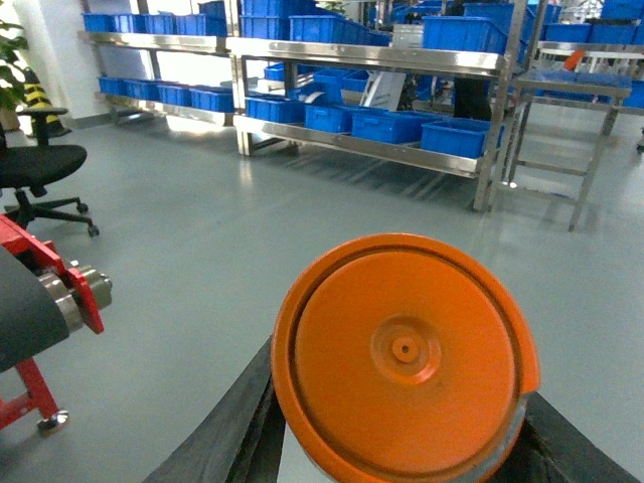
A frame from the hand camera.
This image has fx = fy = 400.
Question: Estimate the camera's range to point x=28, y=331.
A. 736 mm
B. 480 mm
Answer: B

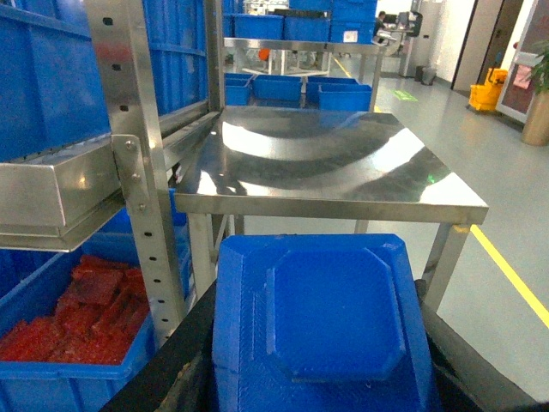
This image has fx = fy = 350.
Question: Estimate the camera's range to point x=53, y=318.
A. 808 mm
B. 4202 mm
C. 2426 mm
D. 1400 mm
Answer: A

